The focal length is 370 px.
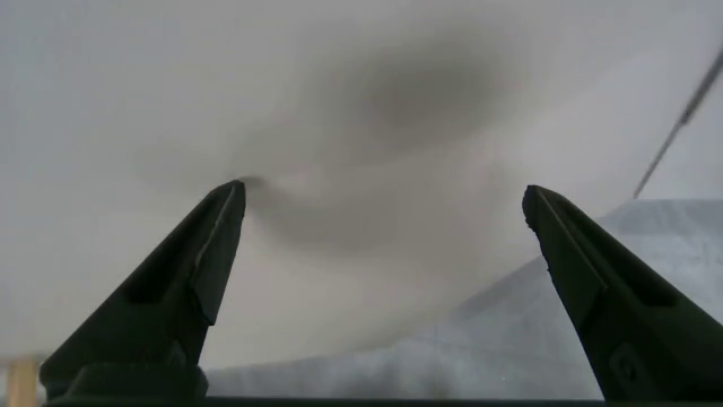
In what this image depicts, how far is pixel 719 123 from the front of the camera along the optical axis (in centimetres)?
25.6

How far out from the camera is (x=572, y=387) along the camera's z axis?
54.0 centimetres

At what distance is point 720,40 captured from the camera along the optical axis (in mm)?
197

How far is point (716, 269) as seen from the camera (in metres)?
0.495

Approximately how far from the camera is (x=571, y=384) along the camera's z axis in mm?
542
